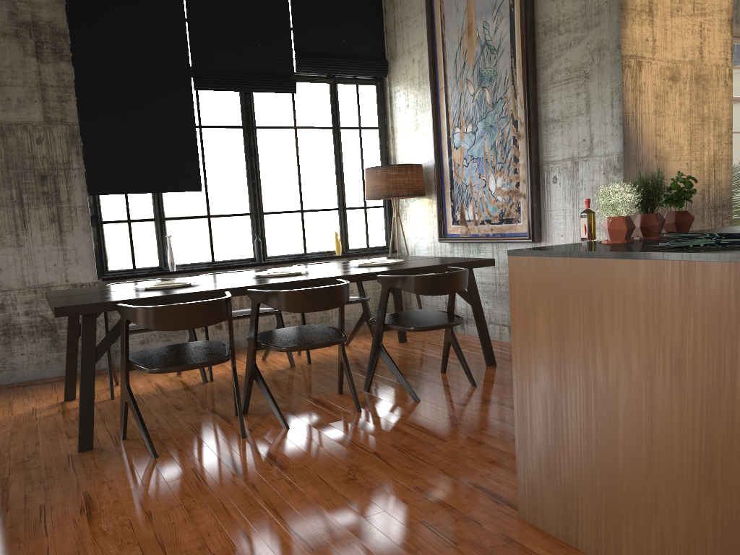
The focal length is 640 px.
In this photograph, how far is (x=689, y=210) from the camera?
5.87 meters

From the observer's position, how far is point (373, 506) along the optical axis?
10.6 ft

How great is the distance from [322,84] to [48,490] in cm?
597

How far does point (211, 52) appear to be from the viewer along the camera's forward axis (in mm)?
7355

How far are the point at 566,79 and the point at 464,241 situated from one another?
81.9 inches

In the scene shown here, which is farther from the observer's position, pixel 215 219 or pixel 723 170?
pixel 215 219

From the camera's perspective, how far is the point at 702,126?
586 cm

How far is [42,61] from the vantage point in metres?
6.54

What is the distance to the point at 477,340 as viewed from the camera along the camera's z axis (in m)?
7.27

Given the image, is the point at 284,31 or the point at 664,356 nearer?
the point at 664,356

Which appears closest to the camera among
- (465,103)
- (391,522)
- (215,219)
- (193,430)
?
(391,522)

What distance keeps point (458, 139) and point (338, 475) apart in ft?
15.4

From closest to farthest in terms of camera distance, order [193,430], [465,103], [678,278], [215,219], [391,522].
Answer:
[678,278]
[391,522]
[193,430]
[465,103]
[215,219]

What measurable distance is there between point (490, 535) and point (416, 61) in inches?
252

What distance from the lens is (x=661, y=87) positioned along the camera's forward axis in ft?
18.2

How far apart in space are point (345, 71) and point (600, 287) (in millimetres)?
6493

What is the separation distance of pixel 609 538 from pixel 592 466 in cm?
28

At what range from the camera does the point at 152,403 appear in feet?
18.0

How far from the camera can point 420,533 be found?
115 inches

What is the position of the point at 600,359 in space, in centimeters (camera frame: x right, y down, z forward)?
(89, 24, 247)

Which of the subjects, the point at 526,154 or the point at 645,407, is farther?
the point at 526,154

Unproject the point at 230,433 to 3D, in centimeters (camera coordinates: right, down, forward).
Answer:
(-98, 96, 453)

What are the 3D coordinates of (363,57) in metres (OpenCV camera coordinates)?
(-0.08, -3.10, 8.26)
